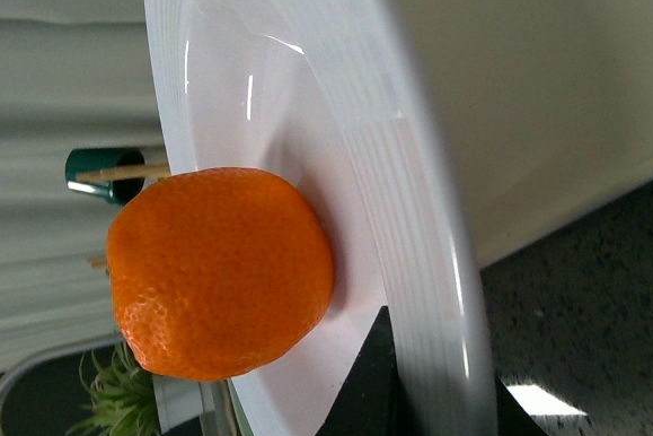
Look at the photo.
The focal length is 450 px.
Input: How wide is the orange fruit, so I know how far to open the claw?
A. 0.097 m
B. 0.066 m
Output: B
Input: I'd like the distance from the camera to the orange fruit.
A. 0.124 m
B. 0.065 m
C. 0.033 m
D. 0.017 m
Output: A
